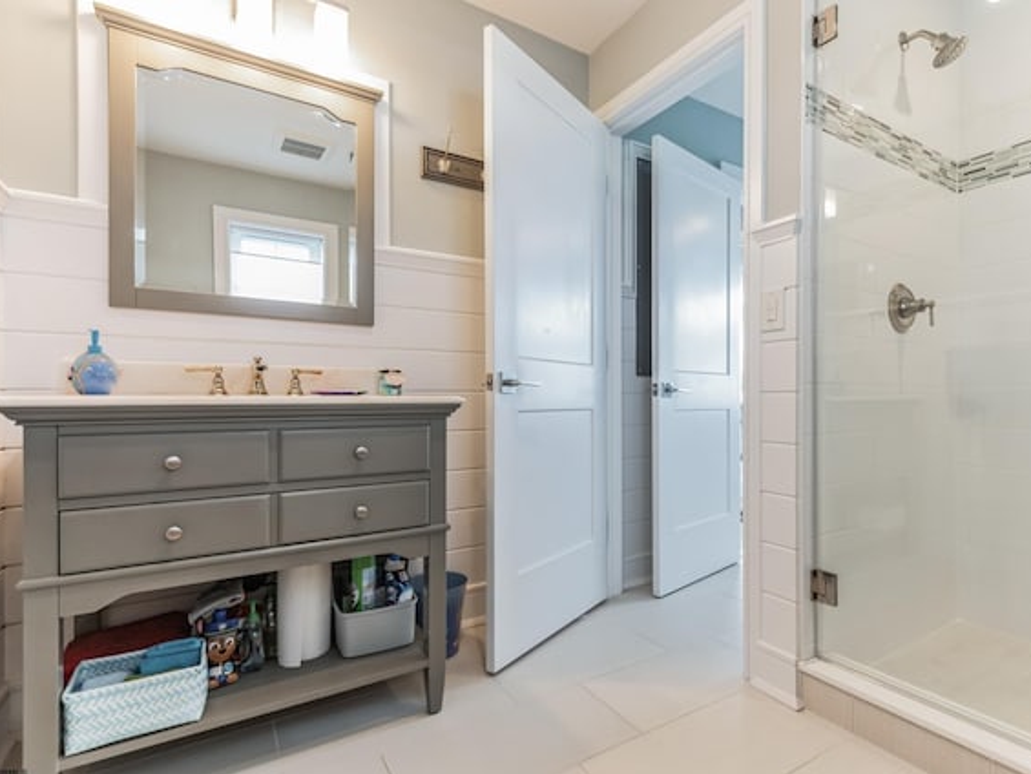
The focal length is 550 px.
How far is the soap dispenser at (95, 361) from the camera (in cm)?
133.9
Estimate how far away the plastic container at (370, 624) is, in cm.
154.1
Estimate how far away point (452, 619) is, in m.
1.854
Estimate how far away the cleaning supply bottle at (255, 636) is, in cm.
144.6
